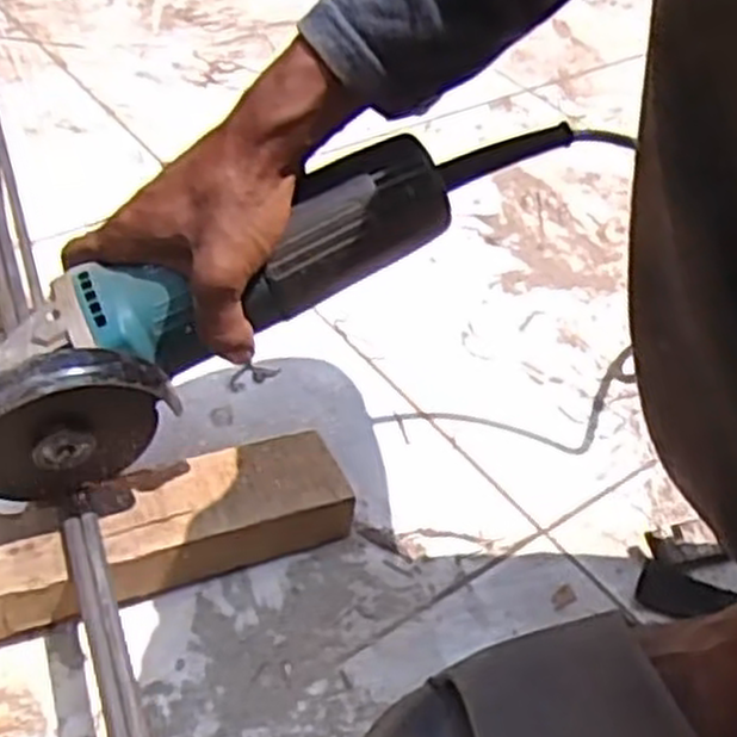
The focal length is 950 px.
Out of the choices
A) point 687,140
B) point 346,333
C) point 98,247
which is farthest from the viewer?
point 346,333

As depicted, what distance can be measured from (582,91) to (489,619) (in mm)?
656

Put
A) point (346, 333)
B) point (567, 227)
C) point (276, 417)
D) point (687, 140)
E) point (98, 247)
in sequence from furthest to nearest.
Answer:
point (567, 227)
point (346, 333)
point (276, 417)
point (98, 247)
point (687, 140)

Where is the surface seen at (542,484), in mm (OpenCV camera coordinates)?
(109, 73, 609)

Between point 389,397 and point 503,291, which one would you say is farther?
point 503,291

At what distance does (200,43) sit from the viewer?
0.970m

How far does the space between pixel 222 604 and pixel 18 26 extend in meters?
0.715

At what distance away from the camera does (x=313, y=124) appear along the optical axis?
42.3 cm

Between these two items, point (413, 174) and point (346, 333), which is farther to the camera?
point (346, 333)

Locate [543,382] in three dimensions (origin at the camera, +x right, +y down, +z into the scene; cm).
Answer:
(12.1, 0.9, 67.4)

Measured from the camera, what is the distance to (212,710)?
46.6cm

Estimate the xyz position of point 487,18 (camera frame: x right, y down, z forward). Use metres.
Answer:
(0.052, -0.154, 0.421)

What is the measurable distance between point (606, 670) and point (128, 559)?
23.6 cm

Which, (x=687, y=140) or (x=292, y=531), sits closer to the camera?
(x=687, y=140)

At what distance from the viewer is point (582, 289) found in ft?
2.482

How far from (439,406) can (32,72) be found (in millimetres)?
540

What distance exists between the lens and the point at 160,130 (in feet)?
2.779

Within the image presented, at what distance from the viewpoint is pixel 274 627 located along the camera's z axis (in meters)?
0.504

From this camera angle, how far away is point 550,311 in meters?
0.730

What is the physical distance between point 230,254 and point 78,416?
106mm

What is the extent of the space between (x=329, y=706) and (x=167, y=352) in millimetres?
195

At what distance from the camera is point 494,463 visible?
2.022ft

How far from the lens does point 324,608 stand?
0.517 m
